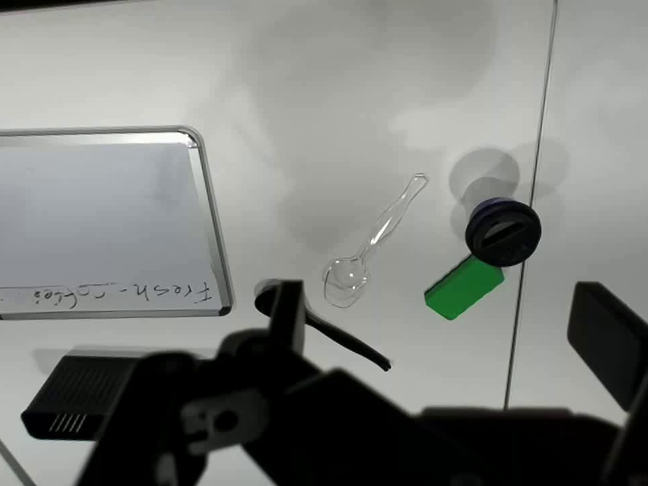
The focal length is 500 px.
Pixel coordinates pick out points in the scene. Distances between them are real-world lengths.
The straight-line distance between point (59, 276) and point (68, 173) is 16.7 centimeters.
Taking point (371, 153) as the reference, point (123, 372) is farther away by 18.4 centimeters.
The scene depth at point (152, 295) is 70.9 centimeters.
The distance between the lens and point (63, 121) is 57.3 centimeters.
